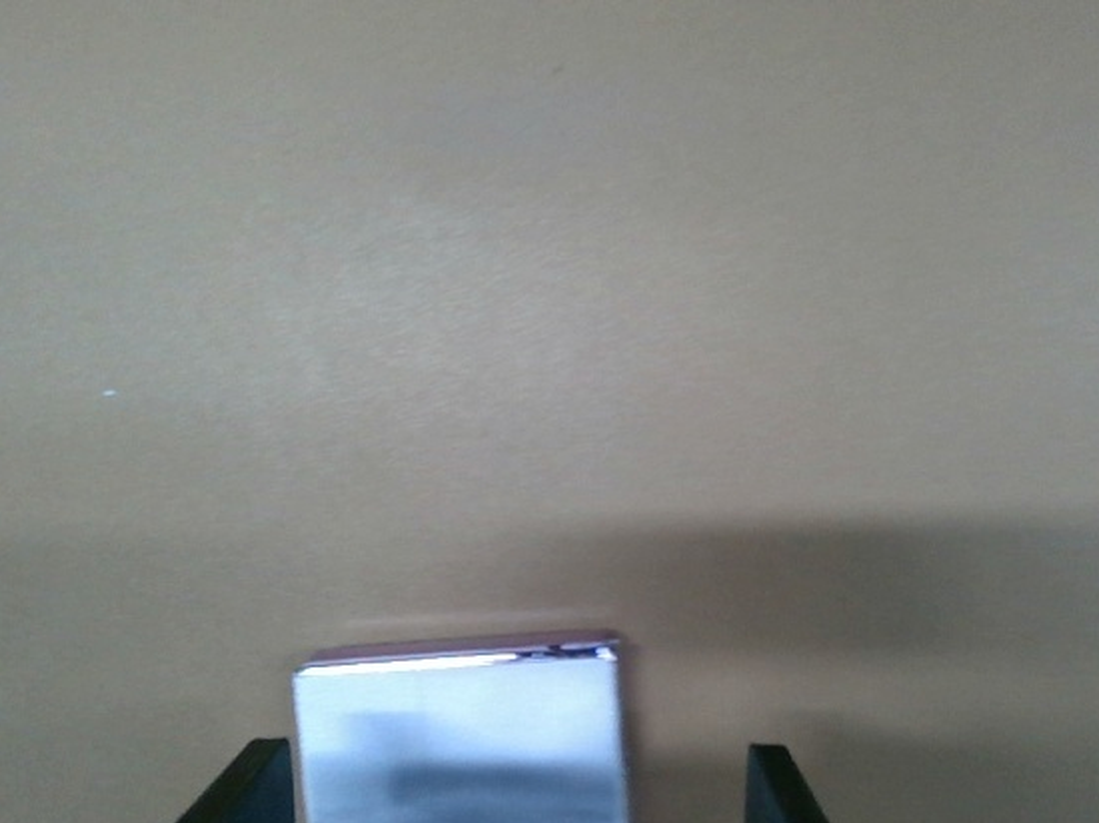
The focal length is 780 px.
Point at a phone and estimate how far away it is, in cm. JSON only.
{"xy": [464, 760], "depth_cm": 18.8}
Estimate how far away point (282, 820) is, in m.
0.14
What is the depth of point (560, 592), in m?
0.20
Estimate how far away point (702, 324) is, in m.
0.19
